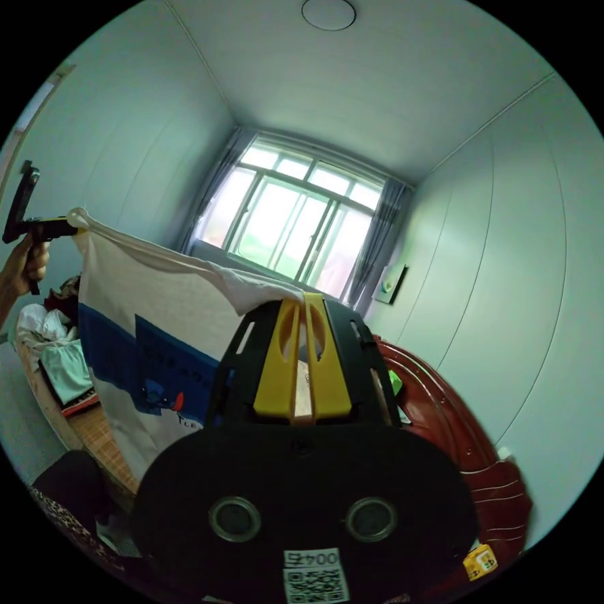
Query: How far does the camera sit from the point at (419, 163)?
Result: Approx. 1.87 m.
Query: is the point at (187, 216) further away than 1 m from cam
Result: Yes.
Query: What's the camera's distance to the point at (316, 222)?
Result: Approx. 2.66 m.
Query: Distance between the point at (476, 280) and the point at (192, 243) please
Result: Approx. 3.34 m.
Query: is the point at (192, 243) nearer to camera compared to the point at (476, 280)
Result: No.
